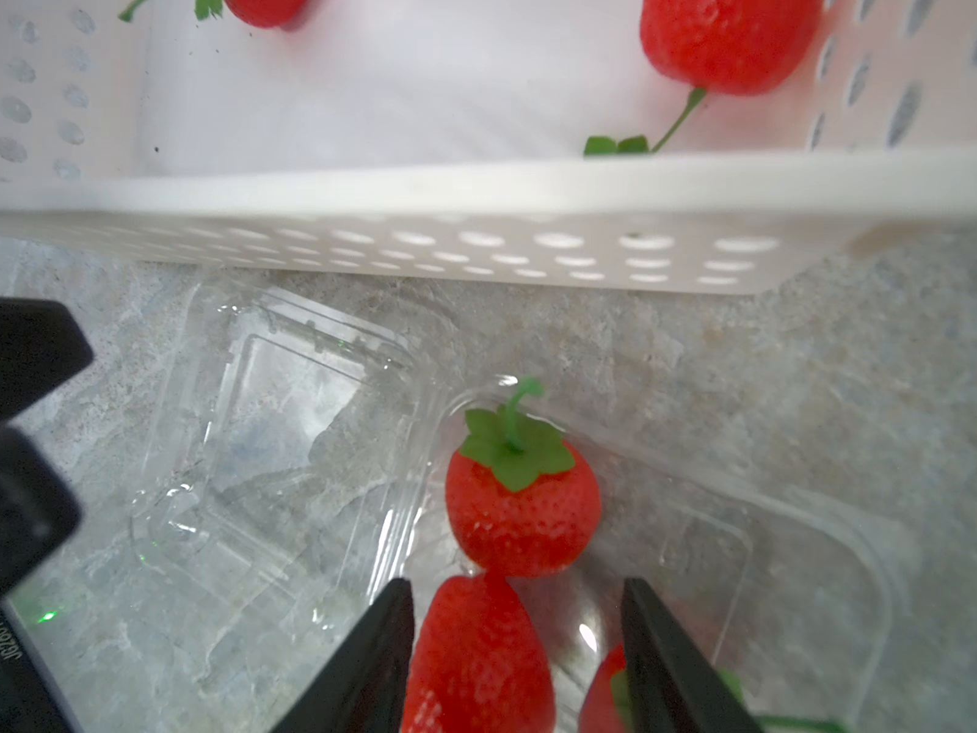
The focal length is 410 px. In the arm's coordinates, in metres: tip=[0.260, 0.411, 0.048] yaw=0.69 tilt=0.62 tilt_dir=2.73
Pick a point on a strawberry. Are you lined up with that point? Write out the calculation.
Strawberry: pixel (523, 502)
Where the gripper would land if lowered straight down: (539, 582)
Gap right in the image: about -0.003 m
Gap up in the image: about 0.019 m
Image right, in the arm's axes = (cos(yaw), sin(yaw)) = (cos(0.69), sin(0.69)) = (0.771, 0.637)
Image up, in the arm's axes = (-sin(yaw), cos(yaw)) = (-0.637, 0.771)
Move = gap right * image right + gap up * image up = -0.003 * (0.771, 0.637) + 0.019 * (-0.637, 0.771) = (-0.014, 0.013) m
Target = tip + move = (0.260, 0.411) + (-0.014, 0.013) = (0.246, 0.424) m
Length of the move = sqrt((-0.014)^2 + 0.013^2) = 0.019 m
Lined up (within 0.02 m)? 0.019 < 0.02, so yes
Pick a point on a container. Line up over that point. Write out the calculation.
Container: pixel (287, 507)
Where the gripper would land if lowered straight down: (539, 582)
Gap right in the image: about -0.107 m
Gap up in the image: about 0.004 m
Image right, in the arm's axes = (cos(yaw), sin(yaw)) = (cos(0.69), sin(0.69)) = (0.771, 0.637)
Image up, in the arm's axes = (-sin(yaw), cos(yaw)) = (-0.637, 0.771)
Move = gap right * image right + gap up * image up = -0.107 * (0.771, 0.637) + 0.004 * (-0.637, 0.771) = (-0.085, -0.065) m
Target = tip + move = (0.260, 0.411) + (-0.085, -0.065) = (0.175, 0.346) m
Length of the move = sqrt((-0.085)^2 + (-0.065)^2) = 0.107 m
Lined up before the move (within 0.02 m)? 0.107 >= 0.02, so no
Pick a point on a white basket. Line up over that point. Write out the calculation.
White basket: pixel (324, 146)
Where the gripper would land if lowered straight down: (539, 582)
Gap right in the image: about -0.092 m
Gap up in the image: about 0.134 m
Image right, in the arm's axes = (cos(yaw), sin(yaw)) = (cos(0.69), sin(0.69)) = (0.771, 0.637)
Image up, in the arm's axes = (-sin(yaw), cos(yaw)) = (-0.637, 0.771)
Move = gap right * image right + gap up * image up = -0.092 * (0.771, 0.637) + 0.134 * (-0.637, 0.771) = (-0.156, 0.045) m
Target = tip + move = (0.260, 0.411) + (-0.156, 0.045) = (0.104, 0.456) m
Length of the move = sqrt((-0.156)^2 + 0.045^2) = 0.162 m
Lined up before the move (within 0.02 m)? 0.162 >= 0.02, so no
